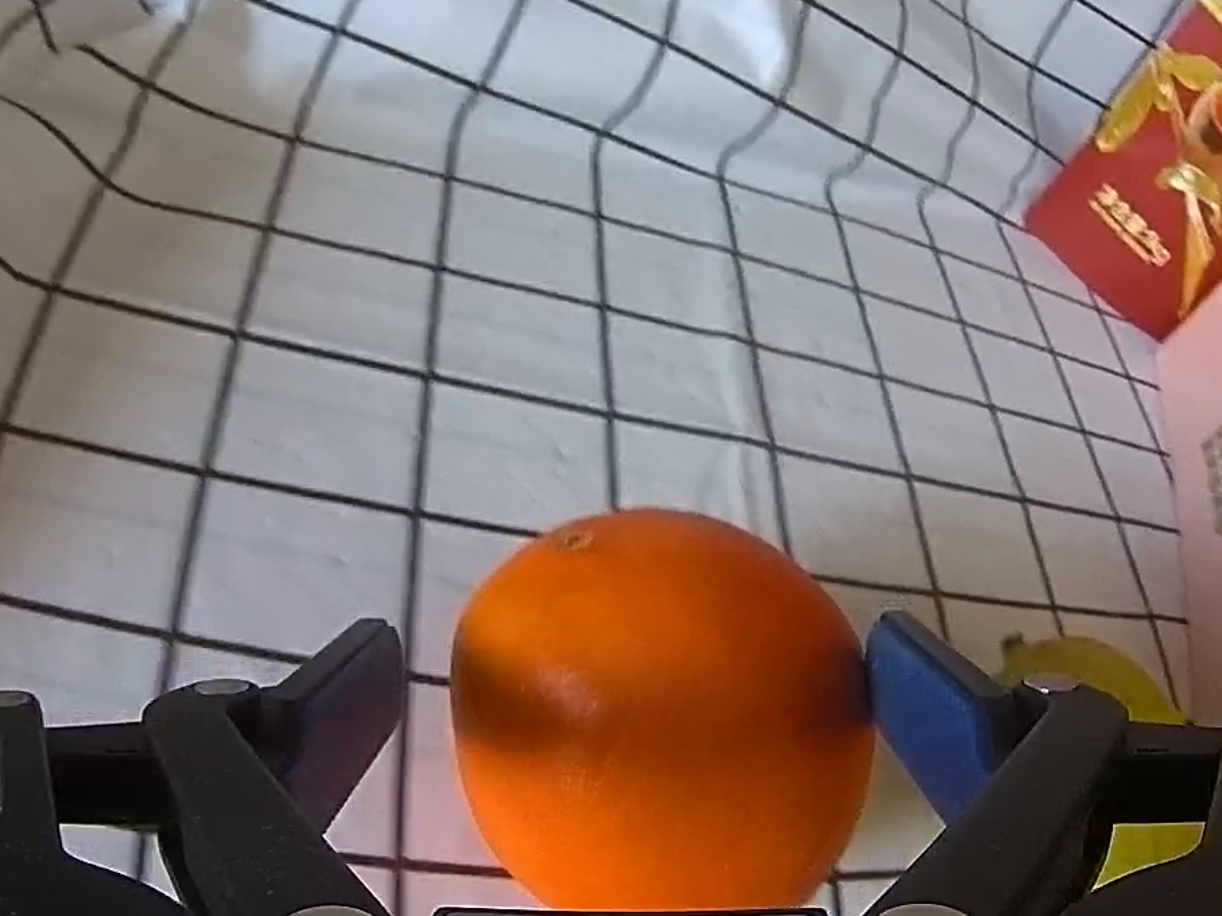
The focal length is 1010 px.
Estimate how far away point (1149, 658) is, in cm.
28.1
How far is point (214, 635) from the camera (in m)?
0.181
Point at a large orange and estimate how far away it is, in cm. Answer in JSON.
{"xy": [656, 706], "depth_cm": 12.6}
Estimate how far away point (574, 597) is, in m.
0.134
